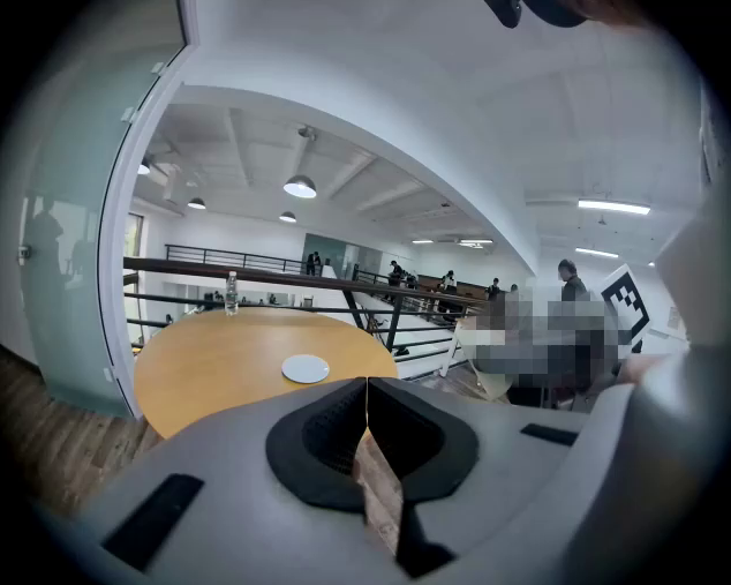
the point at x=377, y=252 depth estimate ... 7.12 metres
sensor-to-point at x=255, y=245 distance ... 5.62 metres
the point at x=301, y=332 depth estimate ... 0.81 metres
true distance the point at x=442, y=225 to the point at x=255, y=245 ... 6.93 metres
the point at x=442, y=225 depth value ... 5.96 metres
